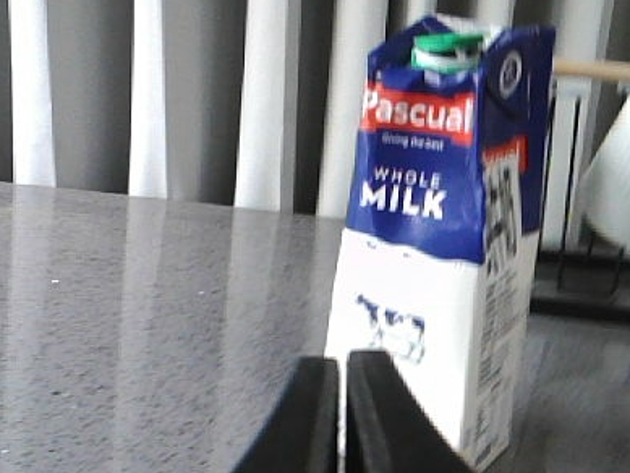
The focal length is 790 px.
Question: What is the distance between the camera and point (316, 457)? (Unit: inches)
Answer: 3.4 inches

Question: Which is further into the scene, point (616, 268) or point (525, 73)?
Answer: Point (616, 268)

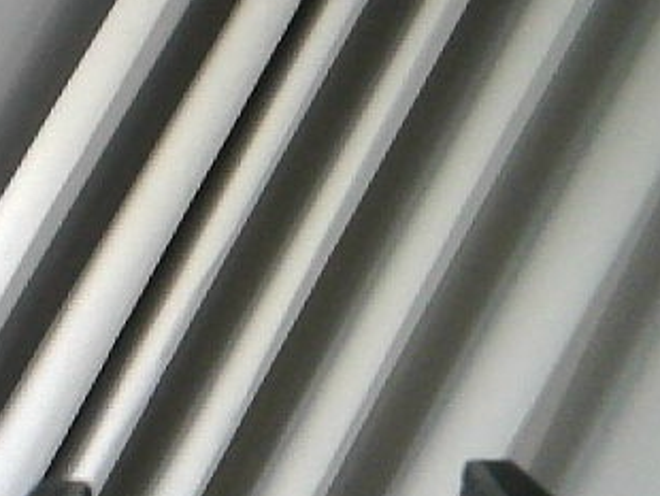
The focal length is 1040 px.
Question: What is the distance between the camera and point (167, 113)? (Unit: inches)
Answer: 34.5 inches

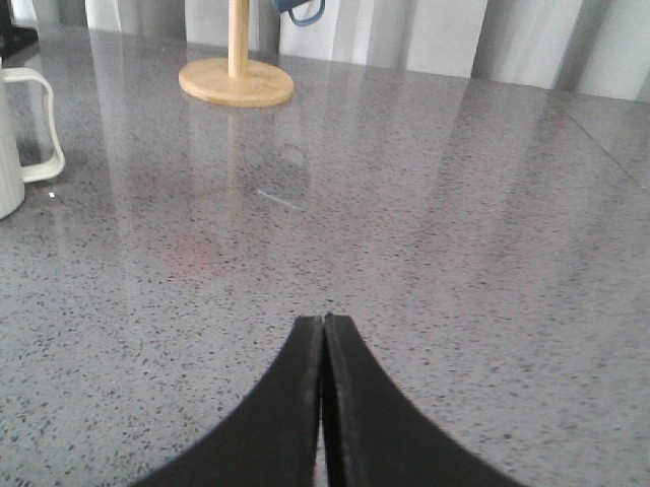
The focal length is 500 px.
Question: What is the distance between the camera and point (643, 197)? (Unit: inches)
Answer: 19.0 inches

